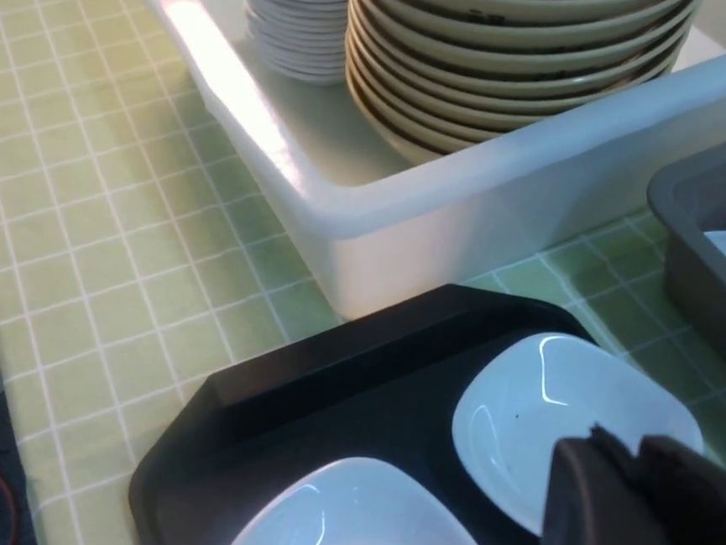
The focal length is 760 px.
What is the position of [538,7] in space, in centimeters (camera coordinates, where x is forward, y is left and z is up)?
(38.6, -8.6, 13.1)

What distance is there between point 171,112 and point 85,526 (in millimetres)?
334

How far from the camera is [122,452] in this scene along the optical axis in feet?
1.40

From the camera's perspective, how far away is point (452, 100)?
0.44 m

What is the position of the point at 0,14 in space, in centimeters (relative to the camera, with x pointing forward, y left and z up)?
(67.9, 32.8, 23.3)

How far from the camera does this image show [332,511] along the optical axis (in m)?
0.40

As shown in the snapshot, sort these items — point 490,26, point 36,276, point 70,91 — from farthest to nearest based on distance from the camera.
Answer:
point 70,91, point 36,276, point 490,26

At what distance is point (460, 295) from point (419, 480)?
0.12 meters

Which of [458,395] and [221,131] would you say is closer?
[458,395]

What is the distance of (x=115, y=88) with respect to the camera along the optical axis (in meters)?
0.62

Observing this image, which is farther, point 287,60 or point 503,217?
point 287,60

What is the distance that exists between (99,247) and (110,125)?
12.5 cm

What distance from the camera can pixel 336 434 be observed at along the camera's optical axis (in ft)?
1.44

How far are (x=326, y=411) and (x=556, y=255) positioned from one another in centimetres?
19.7

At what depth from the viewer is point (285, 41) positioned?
0.58 m

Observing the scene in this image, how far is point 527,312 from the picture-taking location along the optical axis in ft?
1.58

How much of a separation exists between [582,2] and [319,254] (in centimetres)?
19.2

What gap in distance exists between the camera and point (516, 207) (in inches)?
18.06

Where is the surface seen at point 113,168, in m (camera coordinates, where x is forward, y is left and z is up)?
(0.565, 0.187, 0.078)

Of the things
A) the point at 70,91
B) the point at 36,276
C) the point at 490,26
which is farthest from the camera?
the point at 70,91

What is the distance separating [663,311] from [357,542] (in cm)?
25.1

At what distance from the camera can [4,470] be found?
3.531ft

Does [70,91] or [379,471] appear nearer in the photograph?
[379,471]
